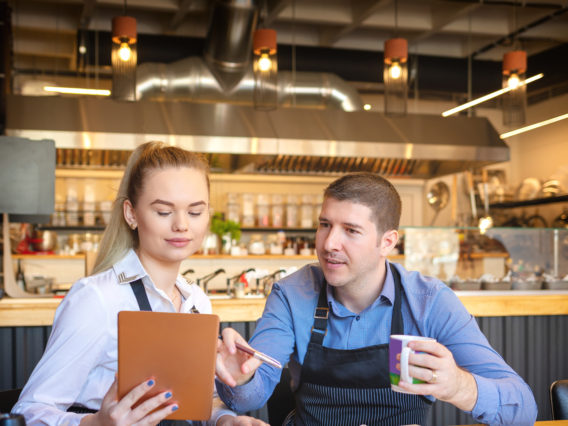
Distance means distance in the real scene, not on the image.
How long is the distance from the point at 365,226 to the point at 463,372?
499 mm

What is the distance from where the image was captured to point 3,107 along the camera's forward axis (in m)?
4.19

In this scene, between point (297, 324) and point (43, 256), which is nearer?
point (297, 324)

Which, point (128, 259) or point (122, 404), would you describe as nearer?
point (122, 404)

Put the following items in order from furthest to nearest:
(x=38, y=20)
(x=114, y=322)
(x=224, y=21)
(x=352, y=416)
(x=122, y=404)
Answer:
(x=38, y=20)
(x=224, y=21)
(x=352, y=416)
(x=114, y=322)
(x=122, y=404)

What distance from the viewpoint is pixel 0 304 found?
9.09ft

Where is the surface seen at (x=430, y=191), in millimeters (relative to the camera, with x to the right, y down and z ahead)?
(2074, -311, 7454)

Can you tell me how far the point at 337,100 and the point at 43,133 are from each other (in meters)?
2.99

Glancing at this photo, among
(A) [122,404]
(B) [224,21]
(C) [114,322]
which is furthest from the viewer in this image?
(B) [224,21]

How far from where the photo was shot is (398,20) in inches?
221

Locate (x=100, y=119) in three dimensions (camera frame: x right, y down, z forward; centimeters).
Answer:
(-167, -86, 470)

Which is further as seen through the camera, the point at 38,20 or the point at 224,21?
the point at 38,20

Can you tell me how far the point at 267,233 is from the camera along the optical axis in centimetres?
671

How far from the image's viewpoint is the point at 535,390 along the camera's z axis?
333 cm

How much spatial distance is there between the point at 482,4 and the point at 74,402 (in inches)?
200

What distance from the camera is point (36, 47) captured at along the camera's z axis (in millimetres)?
5997

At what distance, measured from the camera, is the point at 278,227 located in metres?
6.53

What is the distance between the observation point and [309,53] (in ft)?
18.6

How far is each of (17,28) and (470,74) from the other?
508 centimetres

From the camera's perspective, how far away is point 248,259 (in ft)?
20.3

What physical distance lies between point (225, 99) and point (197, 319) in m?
4.72

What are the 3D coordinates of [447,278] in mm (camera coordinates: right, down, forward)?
(1102, 441, 3551)

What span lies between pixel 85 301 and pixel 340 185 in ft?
2.61
